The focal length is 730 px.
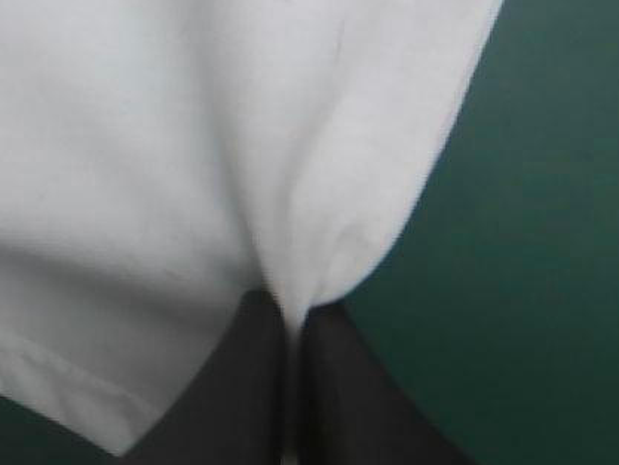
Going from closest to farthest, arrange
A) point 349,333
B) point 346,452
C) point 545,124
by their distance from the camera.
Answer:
point 346,452
point 349,333
point 545,124

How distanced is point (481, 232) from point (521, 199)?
0.049 ft

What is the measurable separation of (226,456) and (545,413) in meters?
0.183

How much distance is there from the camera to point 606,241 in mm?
220

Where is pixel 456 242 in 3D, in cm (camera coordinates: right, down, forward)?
(4.4, 0.3, 22.1)

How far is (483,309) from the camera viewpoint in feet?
0.746

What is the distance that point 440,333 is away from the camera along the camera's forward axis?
0.230m

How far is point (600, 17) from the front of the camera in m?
0.206

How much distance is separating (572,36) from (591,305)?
79 millimetres

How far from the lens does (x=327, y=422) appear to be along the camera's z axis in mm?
86

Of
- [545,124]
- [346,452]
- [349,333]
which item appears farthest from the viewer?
[545,124]

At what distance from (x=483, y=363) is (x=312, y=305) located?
0.435 ft

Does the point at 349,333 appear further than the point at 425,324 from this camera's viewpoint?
No

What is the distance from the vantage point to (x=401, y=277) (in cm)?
22.5

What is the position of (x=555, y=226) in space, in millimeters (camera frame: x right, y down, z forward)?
(72, -2, 219)

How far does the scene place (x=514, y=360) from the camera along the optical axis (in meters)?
0.232

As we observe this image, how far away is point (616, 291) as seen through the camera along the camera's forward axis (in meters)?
0.224

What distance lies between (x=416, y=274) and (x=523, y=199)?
1.50 inches

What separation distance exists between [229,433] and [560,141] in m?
0.162

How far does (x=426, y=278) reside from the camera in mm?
225

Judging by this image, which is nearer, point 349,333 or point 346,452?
point 346,452

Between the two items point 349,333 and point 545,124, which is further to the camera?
point 545,124

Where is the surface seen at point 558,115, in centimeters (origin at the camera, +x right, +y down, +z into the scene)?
(7.1, -3.4, 21.1)
